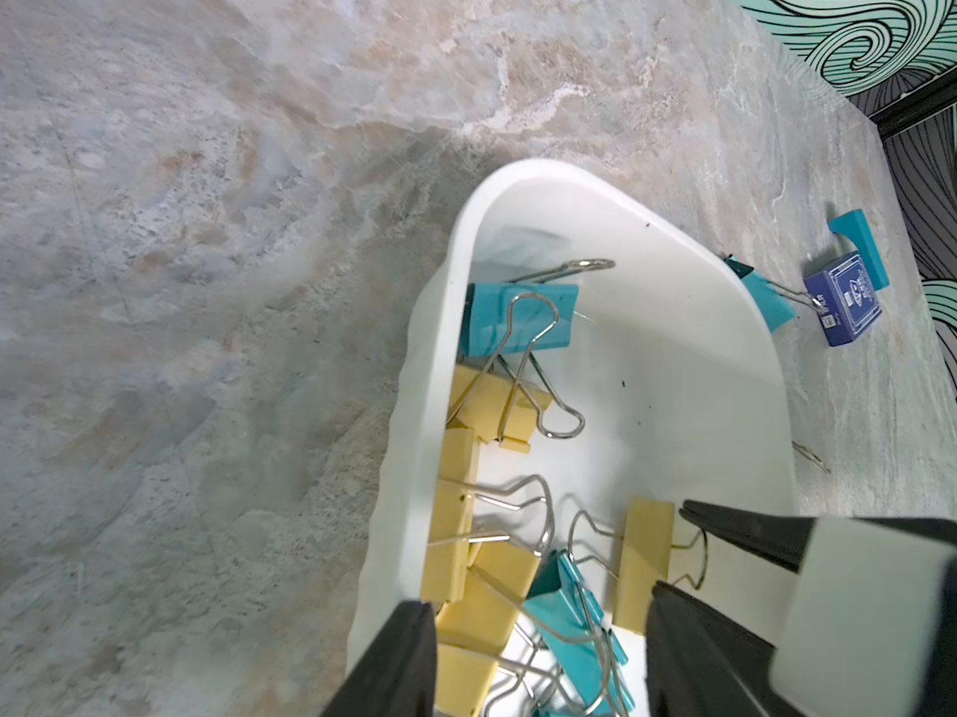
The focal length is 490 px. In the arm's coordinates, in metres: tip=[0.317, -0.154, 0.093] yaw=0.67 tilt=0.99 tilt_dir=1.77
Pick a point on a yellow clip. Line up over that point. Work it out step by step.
Yellow clip: at (478, 619)
Spot straight below the gripper: (392, 596)
Offset right in the image ≈ 0.025 m
Offset up in the image ≈ -0.007 m
Image right, in the arm's axes = (cos(yaw), sin(yaw)) = (cos(0.67), sin(0.67)) = (0.784, 0.621)
Image up, in the arm's axes = (-sin(yaw), cos(yaw)) = (-0.621, 0.784)
Move = offset right × image right + offset up × image up = 0.025 × (0.784, 0.621) + (-0.007) × (-0.621, 0.784) = (0.024, 0.010) m
Goal = tip + move = (0.317, -0.154) + (0.024, 0.010) = (0.341, -0.144) m
Length of the move = √(0.024² + 0.010²) = 0.026 m
Lined up before the move (within 0.02 m)? 0.026 ≥ 0.02, so no
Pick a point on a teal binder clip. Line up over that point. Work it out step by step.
Teal binder clip: at (559, 604)
Spot straight below the gripper: (392, 596)
Offset right in the image ≈ 0.062 m
Offset up in the image ≈ -0.004 m
Image right, in the arm's axes = (cos(yaw), sin(yaw)) = (cos(0.67), sin(0.67)) = (0.784, 0.621)
Image up, in the arm's axes = (-sin(yaw), cos(yaw)) = (-0.621, 0.784)
Move = offset right × image right + offset up × image up = 0.062 × (0.784, 0.621) + (-0.004) × (-0.621, 0.784) = (0.051, 0.035) m
Goal = tip + move = (0.317, -0.154) + (0.051, 0.035) = (0.368, -0.119) m
Length of the move = √(0.051² + 0.035²) = 0.062 m
Lined up before the move (within 0.02 m)? 0.062 ≥ 0.02, so no
